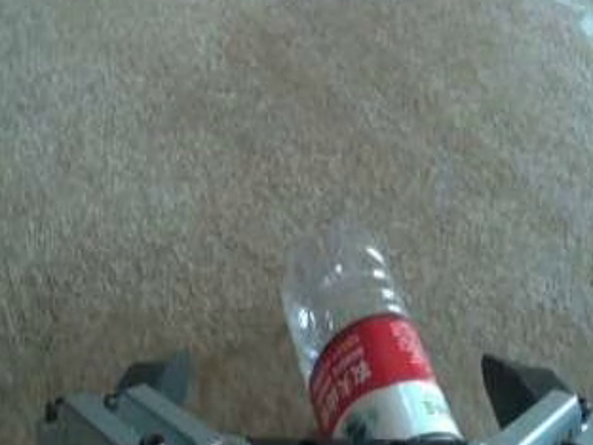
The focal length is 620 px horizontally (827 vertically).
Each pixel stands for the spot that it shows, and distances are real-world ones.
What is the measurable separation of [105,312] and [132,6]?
320mm

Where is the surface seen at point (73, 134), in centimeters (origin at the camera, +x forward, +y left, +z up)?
(49.8, 18.1, 5.5)

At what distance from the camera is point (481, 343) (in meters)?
0.39

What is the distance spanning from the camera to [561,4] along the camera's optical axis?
672mm

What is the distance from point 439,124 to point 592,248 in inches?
5.70

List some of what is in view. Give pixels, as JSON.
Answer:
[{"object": "clear bottle", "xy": [362, 339]}]

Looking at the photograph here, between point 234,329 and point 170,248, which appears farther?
point 170,248

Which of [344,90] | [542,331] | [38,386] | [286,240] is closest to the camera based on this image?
[38,386]

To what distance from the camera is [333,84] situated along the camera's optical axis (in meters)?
0.56

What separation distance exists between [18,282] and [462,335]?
0.29 metres

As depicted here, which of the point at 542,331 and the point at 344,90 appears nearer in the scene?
the point at 542,331

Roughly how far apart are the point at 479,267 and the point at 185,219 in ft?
0.69

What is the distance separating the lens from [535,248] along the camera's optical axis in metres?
0.44

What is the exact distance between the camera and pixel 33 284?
0.40 meters

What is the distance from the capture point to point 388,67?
0.58 metres

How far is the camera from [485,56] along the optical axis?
0.60m

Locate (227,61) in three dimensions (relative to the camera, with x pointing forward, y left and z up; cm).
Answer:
(57.3, 6.5, 11.4)

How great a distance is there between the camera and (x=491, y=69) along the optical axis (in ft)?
1.91
